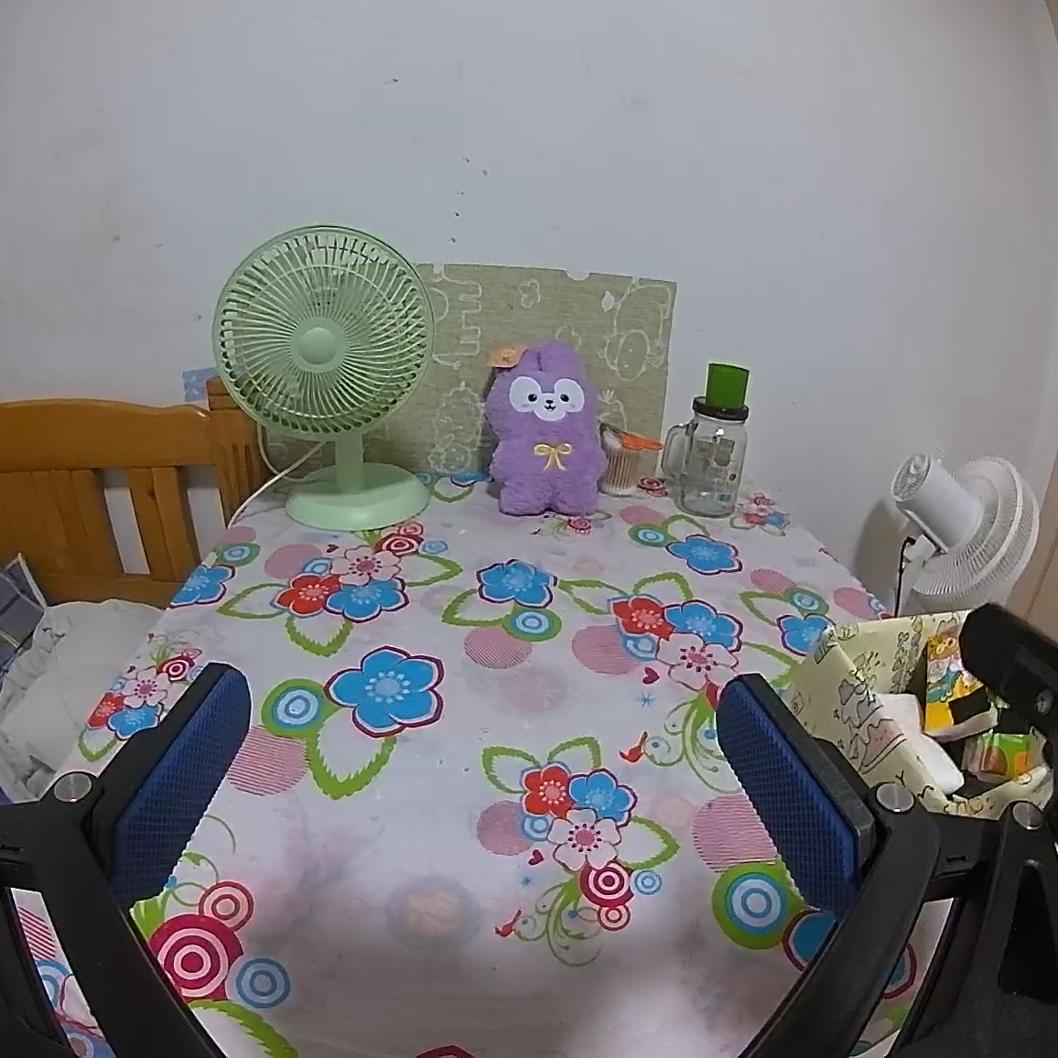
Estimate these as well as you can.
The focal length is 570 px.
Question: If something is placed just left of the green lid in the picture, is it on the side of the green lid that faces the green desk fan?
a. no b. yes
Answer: b

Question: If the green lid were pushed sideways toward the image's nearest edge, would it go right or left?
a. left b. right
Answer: b

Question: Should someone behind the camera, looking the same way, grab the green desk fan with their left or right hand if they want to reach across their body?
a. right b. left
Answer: a

